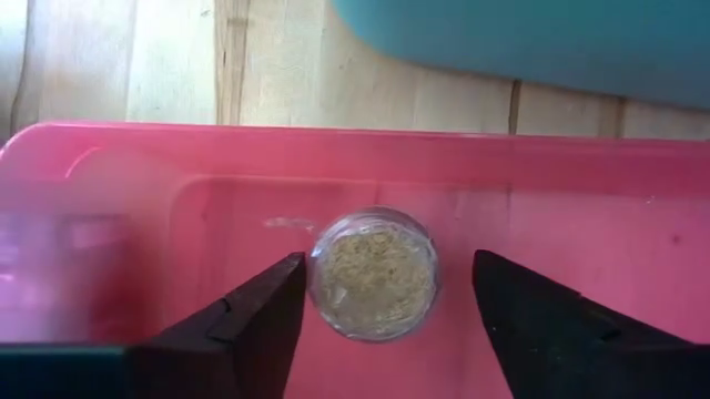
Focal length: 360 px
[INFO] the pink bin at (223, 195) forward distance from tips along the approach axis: 5.4 cm
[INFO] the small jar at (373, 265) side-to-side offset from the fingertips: 0.6 cm to the left
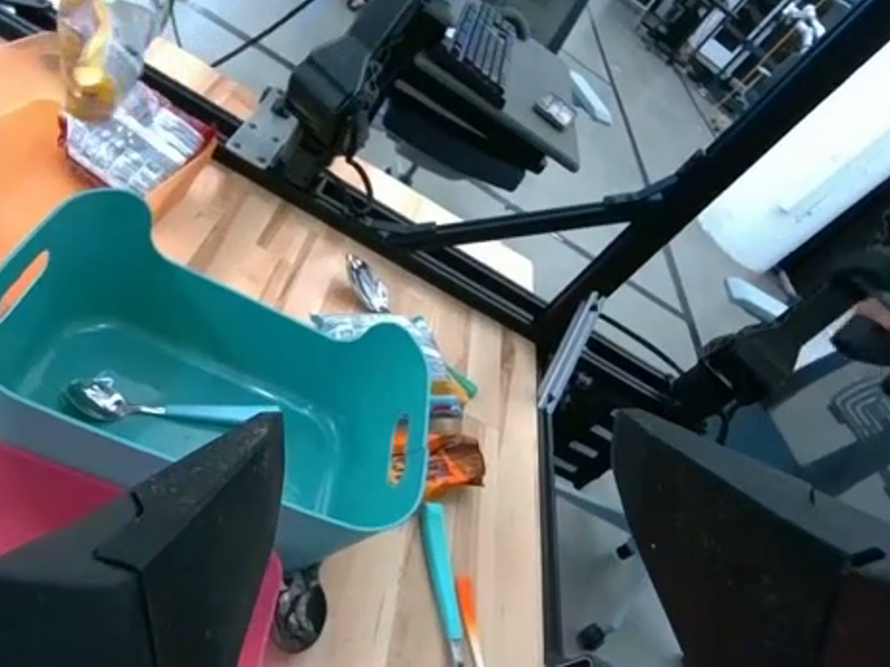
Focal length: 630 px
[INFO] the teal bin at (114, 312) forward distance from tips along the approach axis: 36.3 cm
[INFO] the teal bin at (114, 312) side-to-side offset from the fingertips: 23.1 cm to the left
